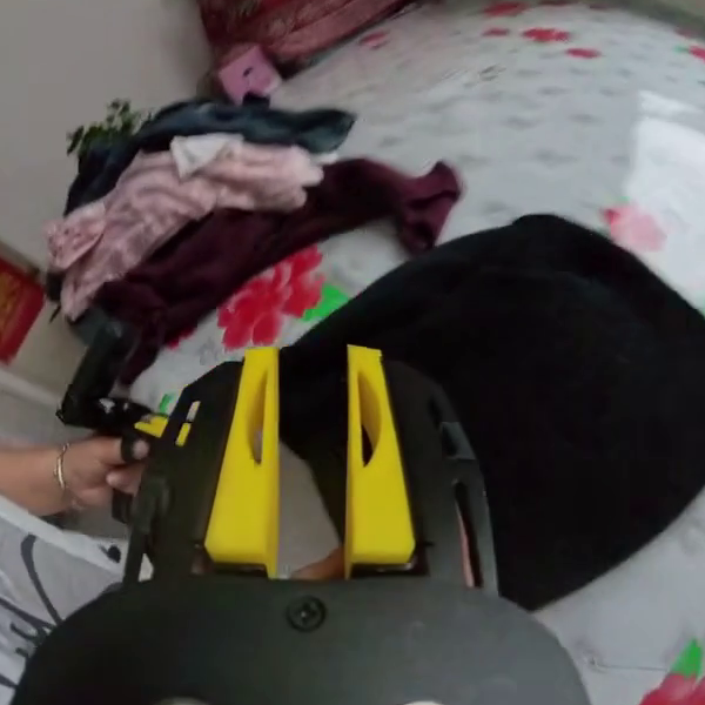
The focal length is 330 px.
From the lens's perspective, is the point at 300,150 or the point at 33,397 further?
the point at 33,397

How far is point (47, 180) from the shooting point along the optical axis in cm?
115.9

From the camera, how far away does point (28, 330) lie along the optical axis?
1.756 meters

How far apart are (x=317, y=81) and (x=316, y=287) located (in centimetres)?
108.9

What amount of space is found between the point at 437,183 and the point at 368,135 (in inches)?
12.52

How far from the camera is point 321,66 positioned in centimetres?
114.4

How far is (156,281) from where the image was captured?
0.561 metres

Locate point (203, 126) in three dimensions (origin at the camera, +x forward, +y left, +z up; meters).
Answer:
(0.582, 0.307, 0.505)

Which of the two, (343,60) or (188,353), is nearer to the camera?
(188,353)

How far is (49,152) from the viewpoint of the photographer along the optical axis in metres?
1.085

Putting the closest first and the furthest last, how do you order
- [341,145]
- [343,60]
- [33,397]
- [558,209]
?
1. [558,209]
2. [341,145]
3. [343,60]
4. [33,397]

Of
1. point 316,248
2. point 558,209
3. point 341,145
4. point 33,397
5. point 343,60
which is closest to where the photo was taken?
point 558,209

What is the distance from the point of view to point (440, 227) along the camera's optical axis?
0.442m

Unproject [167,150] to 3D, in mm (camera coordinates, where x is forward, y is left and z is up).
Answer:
(572, 388, 450)

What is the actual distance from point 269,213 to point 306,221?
70 mm

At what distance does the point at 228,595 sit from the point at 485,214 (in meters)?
0.501

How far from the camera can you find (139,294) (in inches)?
22.21

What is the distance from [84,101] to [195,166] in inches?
60.70

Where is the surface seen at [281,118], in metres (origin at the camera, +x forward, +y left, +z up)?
(0.655, 0.146, 0.552)

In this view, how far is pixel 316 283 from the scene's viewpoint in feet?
1.659

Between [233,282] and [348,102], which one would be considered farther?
[348,102]

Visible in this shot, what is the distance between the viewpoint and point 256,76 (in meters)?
1.146

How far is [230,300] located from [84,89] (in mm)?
1774
